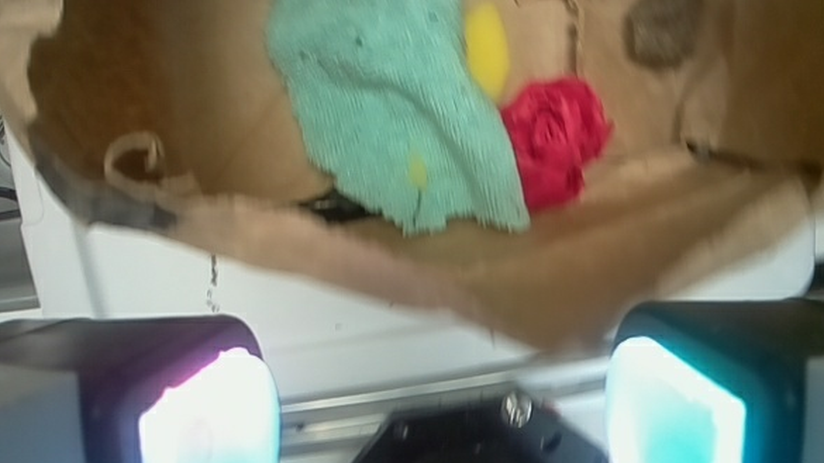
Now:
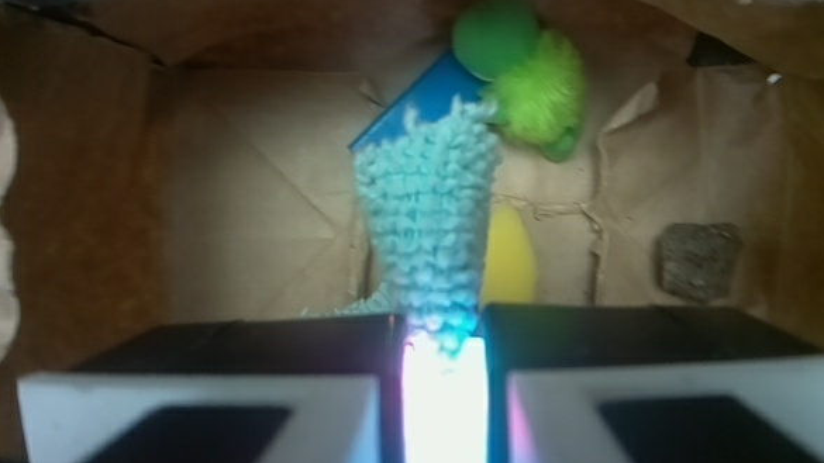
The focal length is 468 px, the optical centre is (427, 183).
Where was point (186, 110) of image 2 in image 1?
out of view
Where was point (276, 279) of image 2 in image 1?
[274, 76]
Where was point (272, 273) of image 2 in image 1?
[269, 71]
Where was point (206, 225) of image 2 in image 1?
[196, 32]
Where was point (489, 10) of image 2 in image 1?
out of view
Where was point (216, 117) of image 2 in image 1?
out of view
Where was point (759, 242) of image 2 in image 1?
[715, 4]
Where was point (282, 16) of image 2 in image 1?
out of view
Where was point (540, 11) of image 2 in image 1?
out of view
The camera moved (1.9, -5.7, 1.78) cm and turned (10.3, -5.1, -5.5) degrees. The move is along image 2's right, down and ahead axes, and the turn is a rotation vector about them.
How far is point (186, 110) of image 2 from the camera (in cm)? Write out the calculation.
Match in image 1: out of view, so can't triangulate
Estimated depth ≈ 20.9 cm
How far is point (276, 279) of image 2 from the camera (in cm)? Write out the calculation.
Match in image 1: (274, 76)
Lens distortion: small
Without the rotation = (274, 76) rotated by (-10.3, 5.1, 5.5) degrees = (329, 152)
Parallax in y = 152 − 279 = -127 px
Pixels from centre = 152 − 183 = -31 px
Depth = (focal length × move down − pixels from centre × move ahead) ÷ parallax = (468 × (-5.7) − (-31) × 1.78) ÷ (-127) = (-2667.6 − (-55.18)) ÷ (-127) = -2612.42 ÷ (-127) = 20.6 cm
